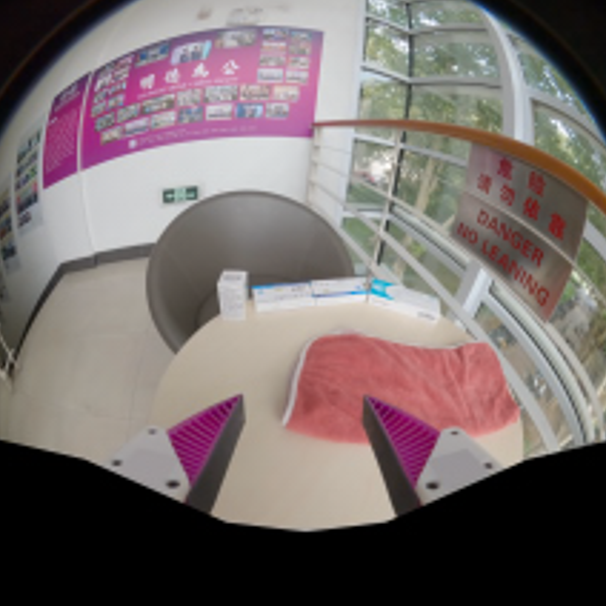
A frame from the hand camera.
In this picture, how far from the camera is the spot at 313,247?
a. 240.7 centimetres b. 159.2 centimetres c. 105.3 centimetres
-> c
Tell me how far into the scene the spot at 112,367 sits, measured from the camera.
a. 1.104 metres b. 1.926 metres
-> a
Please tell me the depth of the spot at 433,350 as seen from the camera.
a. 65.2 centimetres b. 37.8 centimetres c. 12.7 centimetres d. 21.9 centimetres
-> b
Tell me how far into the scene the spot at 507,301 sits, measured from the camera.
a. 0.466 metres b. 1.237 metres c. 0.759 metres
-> b
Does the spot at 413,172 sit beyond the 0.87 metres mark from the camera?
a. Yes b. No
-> a
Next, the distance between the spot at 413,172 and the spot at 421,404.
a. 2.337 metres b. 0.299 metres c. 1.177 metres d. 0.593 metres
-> a
